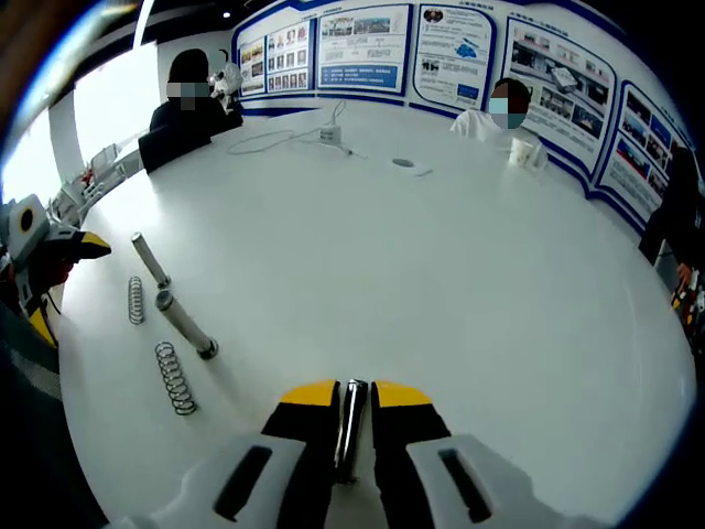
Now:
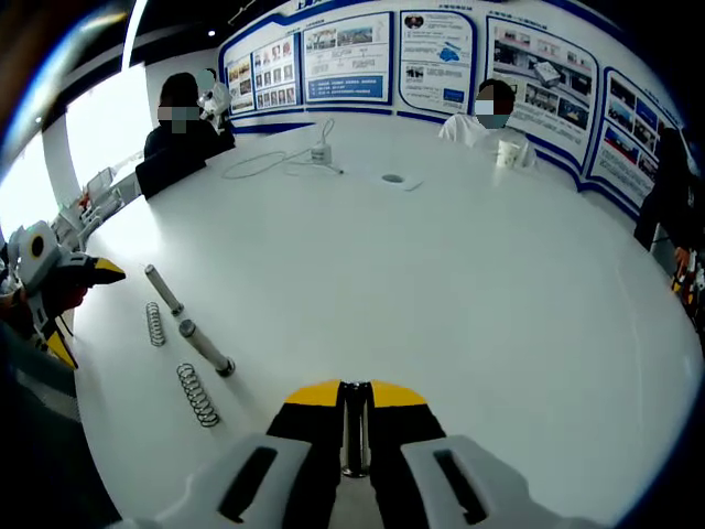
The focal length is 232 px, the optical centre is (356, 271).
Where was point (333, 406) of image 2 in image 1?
[327, 405]
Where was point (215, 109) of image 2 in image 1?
[225, 89]
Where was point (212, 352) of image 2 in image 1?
[193, 330]
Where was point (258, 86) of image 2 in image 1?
[270, 69]
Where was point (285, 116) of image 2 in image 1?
[296, 100]
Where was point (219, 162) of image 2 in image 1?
[225, 139]
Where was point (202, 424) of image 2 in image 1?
[177, 412]
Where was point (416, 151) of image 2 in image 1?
[428, 140]
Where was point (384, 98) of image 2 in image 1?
[398, 89]
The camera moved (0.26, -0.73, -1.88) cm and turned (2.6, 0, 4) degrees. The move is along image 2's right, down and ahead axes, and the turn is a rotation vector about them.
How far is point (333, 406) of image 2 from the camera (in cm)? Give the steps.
In image 1: (327, 405)
Lens distortion: too large to triangulate
Estimated depth ~ 8.0 cm
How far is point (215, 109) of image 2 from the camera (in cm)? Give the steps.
In image 1: (225, 89)
Lens distortion: too large to triangulate
Estimated depth ~ 155.6 cm
